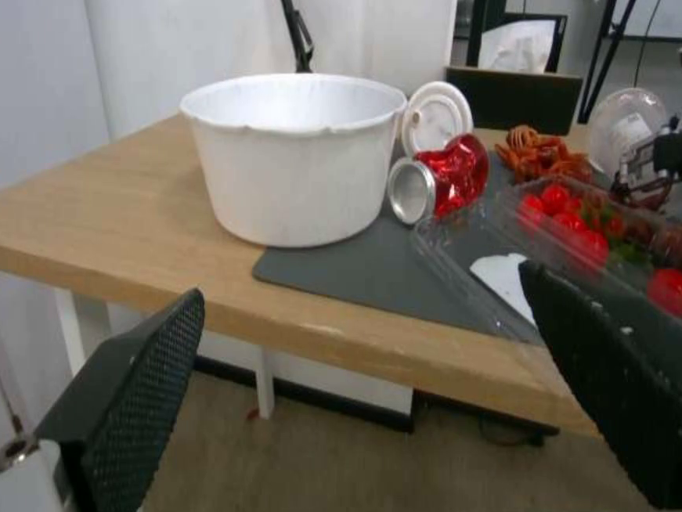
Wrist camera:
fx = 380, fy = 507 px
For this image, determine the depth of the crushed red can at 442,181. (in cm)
Around 39.0cm.
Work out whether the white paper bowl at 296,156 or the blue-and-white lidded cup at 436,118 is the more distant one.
The blue-and-white lidded cup, by depth.
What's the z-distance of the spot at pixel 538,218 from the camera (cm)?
35.4cm.
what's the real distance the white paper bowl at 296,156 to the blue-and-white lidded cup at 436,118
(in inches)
approx 9.6in
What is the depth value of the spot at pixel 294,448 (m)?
1.159m.
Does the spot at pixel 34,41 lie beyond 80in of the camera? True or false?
false
